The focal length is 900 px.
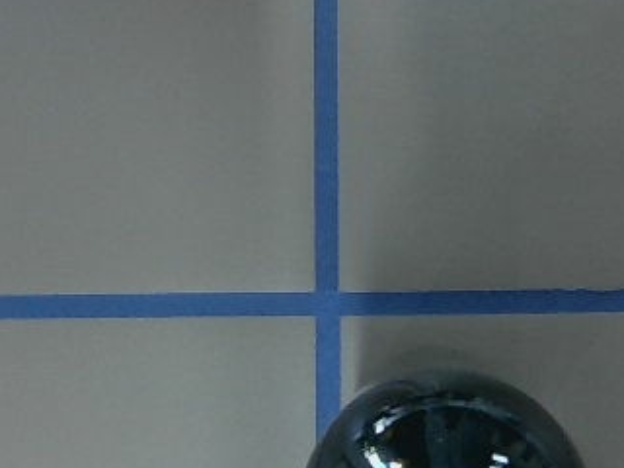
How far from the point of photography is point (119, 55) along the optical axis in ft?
1.27

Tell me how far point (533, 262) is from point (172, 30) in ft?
0.59

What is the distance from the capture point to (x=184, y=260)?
37.8 centimetres

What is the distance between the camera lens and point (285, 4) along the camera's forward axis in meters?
0.38

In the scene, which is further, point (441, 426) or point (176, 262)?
point (176, 262)

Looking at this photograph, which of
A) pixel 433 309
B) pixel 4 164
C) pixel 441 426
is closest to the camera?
pixel 441 426

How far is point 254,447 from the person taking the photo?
370 mm

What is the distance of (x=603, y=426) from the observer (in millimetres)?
354

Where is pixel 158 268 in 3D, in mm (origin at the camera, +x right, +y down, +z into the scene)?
(-63, 14, 379)

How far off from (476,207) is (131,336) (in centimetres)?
15.2

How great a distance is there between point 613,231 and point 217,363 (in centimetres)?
17.0

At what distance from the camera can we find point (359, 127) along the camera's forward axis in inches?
14.69

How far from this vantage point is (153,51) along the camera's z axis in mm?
385

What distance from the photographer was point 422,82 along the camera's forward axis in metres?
0.37

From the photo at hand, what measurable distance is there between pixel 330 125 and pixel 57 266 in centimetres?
12.8

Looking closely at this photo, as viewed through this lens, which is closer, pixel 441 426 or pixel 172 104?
pixel 441 426

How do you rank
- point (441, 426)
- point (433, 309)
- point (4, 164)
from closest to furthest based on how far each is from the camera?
point (441, 426), point (433, 309), point (4, 164)

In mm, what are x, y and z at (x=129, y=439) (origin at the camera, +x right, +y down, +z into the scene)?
(-74, 84, 376)

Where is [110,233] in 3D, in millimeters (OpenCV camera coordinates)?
(-84, 0, 383)

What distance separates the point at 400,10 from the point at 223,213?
4.41 inches

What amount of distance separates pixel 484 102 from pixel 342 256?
0.09 meters

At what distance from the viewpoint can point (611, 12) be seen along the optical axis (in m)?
0.36
